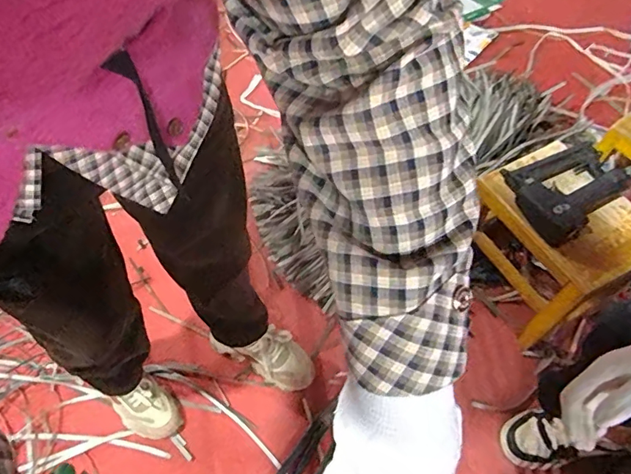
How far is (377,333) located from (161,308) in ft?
2.95

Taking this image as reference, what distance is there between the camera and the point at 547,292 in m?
1.09

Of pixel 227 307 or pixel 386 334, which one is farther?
pixel 227 307

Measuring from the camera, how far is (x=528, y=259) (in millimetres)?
1132

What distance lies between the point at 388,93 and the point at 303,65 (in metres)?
0.05

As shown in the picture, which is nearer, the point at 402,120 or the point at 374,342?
the point at 402,120

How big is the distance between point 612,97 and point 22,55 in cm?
160.9

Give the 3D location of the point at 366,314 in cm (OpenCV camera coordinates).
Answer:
(2.7, 4.2, 26.1)

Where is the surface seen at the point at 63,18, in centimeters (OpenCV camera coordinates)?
(-10.0, -8.7, 18.3)

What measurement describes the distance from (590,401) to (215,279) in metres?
0.46

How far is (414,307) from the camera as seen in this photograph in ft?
0.83

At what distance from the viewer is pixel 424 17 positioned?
0.22 metres

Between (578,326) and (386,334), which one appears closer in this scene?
(386,334)

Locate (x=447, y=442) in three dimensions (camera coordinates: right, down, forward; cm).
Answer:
(7.9, 12.4, 29.7)

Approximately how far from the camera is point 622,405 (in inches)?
18.67

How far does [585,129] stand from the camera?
52.38 inches

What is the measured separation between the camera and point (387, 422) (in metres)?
0.27

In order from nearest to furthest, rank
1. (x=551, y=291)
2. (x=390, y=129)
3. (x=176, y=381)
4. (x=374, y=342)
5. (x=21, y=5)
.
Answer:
(x=21, y=5) → (x=390, y=129) → (x=374, y=342) → (x=176, y=381) → (x=551, y=291)

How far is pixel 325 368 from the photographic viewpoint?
1002mm

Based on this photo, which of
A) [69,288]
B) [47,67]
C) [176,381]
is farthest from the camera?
[176,381]

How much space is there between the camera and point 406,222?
0.834 feet

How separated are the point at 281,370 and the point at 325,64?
2.519ft

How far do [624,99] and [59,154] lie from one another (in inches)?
60.05
